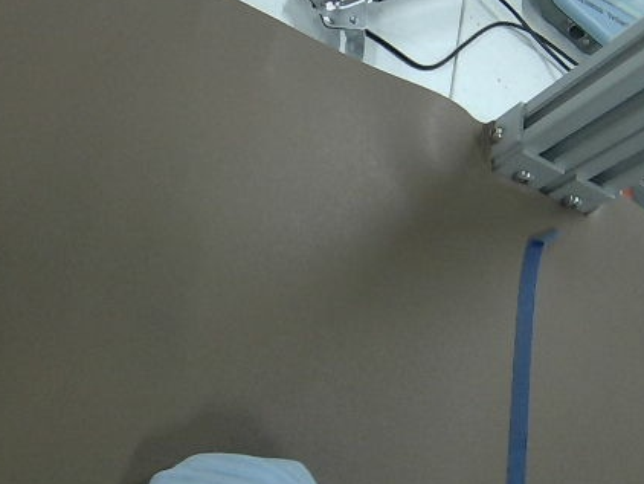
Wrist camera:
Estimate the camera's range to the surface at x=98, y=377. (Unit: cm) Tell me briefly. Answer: That's 24.6 cm.
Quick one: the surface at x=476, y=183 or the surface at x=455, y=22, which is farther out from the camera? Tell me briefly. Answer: The surface at x=455, y=22 is the farther one.
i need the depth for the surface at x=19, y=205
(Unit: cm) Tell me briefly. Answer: The camera is 25.3 cm from the surface at x=19, y=205.
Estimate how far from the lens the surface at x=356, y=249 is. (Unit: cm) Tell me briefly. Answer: Around 31.6 cm.
